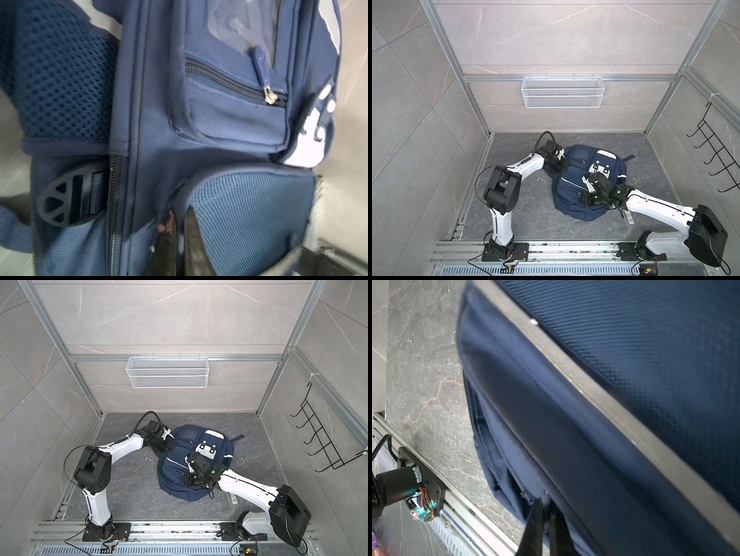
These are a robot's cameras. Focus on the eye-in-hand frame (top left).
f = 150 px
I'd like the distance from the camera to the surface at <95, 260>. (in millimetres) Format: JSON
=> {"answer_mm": 109}
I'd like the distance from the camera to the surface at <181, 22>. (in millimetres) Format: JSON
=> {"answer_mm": 88}
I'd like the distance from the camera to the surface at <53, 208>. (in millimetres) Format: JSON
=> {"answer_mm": 93}
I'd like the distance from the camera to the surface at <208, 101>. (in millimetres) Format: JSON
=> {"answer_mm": 100}
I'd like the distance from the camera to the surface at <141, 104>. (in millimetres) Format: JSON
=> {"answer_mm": 88}
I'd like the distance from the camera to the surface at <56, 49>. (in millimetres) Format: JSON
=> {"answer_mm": 76}
